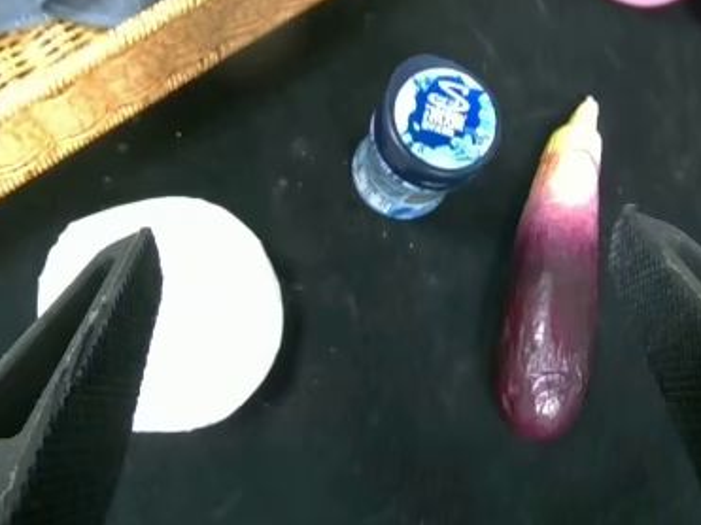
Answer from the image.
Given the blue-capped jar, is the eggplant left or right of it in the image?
Right
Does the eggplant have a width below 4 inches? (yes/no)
Yes
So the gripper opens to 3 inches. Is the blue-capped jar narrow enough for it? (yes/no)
Yes
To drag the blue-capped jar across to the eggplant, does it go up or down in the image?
Down
